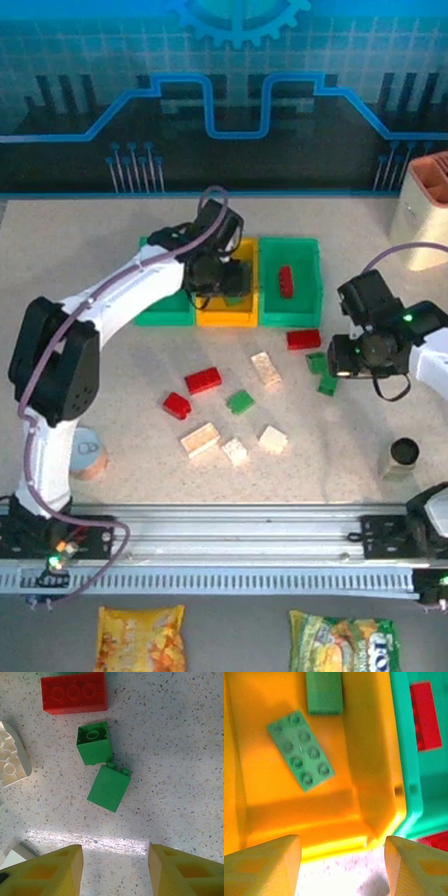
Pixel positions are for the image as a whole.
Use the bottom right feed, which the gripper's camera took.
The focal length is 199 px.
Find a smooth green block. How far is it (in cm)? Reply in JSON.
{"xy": [323, 689], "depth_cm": 17.3}
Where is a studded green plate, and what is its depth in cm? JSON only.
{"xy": [300, 756], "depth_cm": 16.5}
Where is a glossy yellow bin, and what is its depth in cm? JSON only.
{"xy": [388, 753], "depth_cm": 12.4}
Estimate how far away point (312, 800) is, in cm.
18.7
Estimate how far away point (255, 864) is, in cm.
6.6
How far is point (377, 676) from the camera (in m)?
0.12
